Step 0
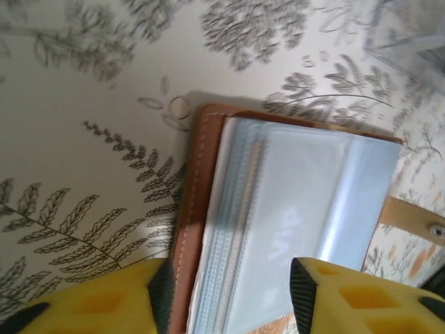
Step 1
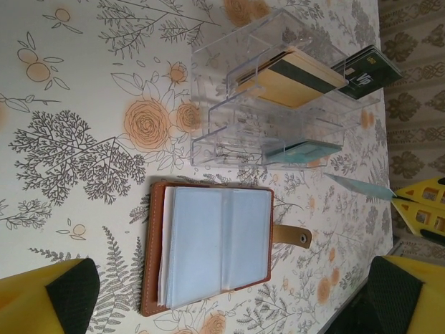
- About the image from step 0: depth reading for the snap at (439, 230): 18.1 centimeters
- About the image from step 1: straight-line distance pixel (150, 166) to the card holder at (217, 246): 9.6 centimeters
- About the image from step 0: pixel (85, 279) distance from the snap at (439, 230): 21.0 centimeters
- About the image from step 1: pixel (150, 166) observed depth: 22.3 centimeters
